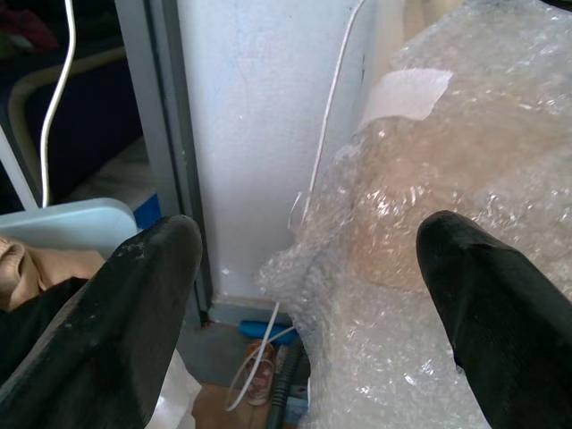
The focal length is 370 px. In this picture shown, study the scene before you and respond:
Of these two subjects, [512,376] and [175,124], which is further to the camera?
[175,124]

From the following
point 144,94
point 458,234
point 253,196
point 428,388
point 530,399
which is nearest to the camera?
point 530,399

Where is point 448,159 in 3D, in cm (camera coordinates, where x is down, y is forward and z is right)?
(-2.1, 13.8, 6.1)

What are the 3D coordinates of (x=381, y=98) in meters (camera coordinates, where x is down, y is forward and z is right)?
(-0.056, 0.175, 0.044)

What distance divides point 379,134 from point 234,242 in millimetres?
718

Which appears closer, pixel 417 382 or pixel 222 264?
pixel 417 382

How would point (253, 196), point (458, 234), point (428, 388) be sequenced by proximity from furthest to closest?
point (253, 196) > point (428, 388) > point (458, 234)

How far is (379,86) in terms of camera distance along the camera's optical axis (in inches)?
7.36

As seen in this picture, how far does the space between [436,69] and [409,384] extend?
147 millimetres

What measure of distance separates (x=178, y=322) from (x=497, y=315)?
6.7 centimetres

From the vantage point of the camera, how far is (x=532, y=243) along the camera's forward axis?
0.126 meters

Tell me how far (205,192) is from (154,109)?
0.213m

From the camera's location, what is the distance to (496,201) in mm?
128

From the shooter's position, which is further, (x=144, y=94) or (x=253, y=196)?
(x=253, y=196)

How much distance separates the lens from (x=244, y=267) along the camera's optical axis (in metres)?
0.879

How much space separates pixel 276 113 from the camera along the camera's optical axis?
0.673 metres

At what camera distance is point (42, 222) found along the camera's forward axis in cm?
37.0

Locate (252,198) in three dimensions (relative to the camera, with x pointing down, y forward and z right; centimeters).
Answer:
(-3.3, 78.7, -7.9)

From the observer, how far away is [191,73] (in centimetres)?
65.1

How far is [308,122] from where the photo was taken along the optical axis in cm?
67.0

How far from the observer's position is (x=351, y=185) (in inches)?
6.30

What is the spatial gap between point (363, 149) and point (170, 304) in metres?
0.116

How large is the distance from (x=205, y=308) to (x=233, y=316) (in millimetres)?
75
